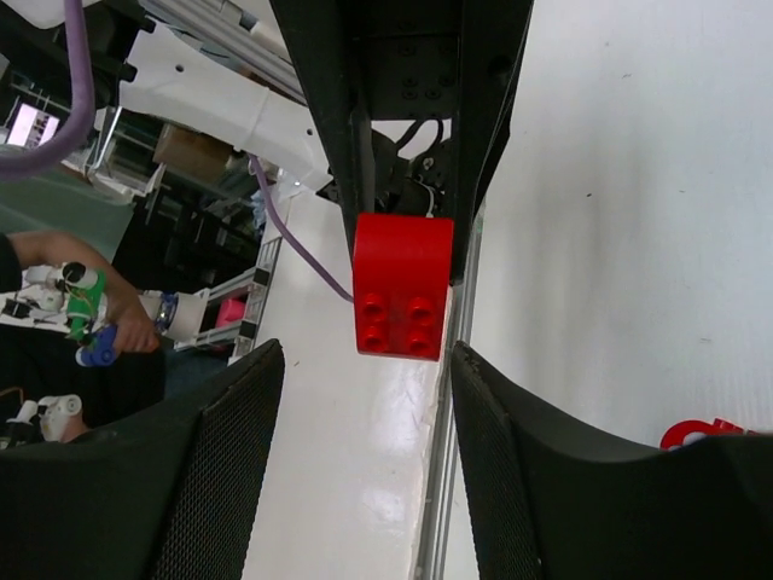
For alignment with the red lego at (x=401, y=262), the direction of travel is right.
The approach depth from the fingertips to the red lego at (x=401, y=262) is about 0.9 in.
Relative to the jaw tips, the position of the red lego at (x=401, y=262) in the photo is higher.
